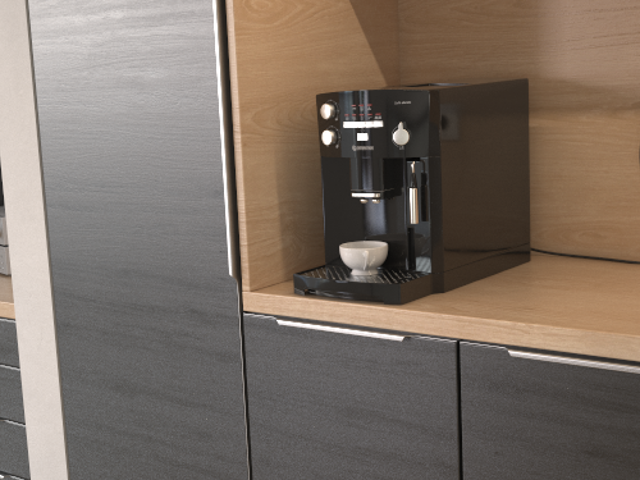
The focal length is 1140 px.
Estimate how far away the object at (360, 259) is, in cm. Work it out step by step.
Opposite edges: (339, 254), (387, 254)
Actual span: about 9.5 cm
Apparent span = 387 - 339 = 48 px
Depth = focal length * actual span / apparent span = 1140 * 9.5 / 48 = 225.6 cm
